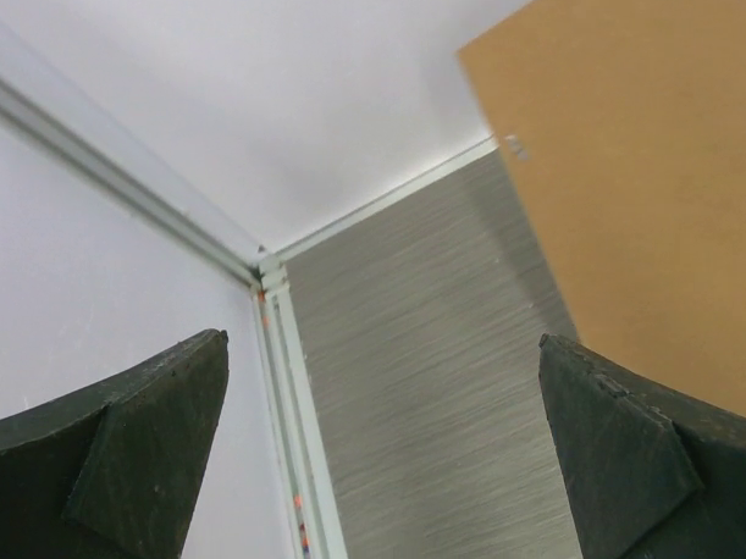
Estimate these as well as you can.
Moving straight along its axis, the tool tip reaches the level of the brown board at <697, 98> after 9.2 inches.
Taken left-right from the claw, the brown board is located 8.2 inches right.
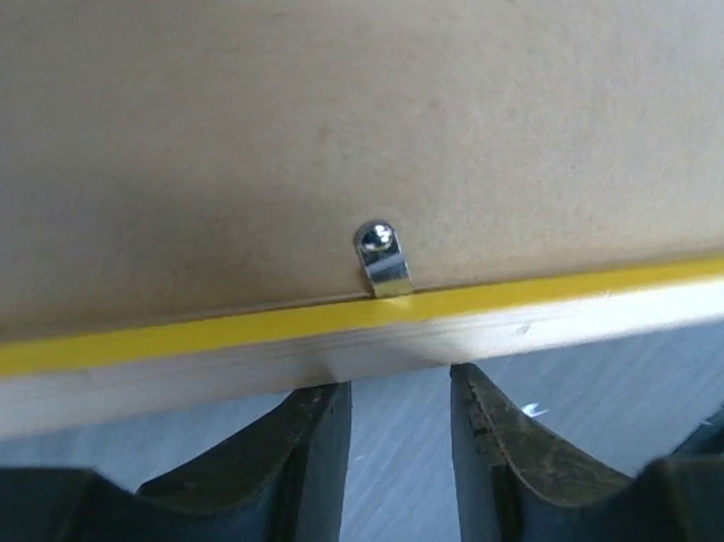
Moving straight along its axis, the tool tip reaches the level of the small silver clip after 0.3 inches.
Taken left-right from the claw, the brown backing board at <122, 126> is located 1.7 inches left.
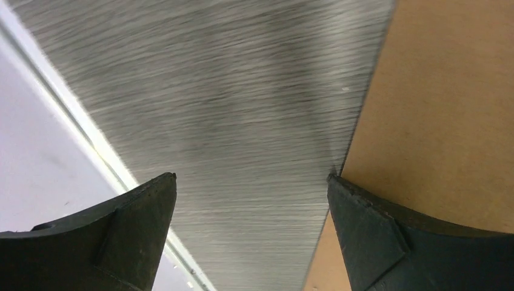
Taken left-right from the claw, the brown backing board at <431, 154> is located 3.3 inches right.
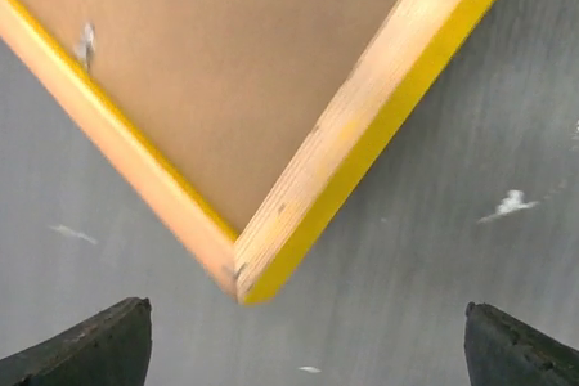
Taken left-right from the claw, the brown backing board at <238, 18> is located 1.1 inches left.
